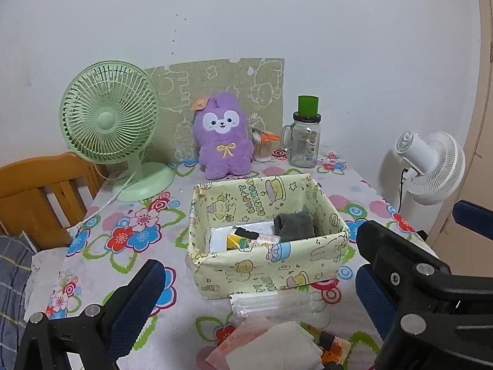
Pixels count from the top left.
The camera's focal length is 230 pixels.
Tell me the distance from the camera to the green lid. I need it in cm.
Estimated at 52.6 centimeters.
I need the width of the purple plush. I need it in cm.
It measures about 12.5 centimeters.
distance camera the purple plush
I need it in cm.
That's 54.0 centimeters.
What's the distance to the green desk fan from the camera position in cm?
33.5 centimeters, roughly.
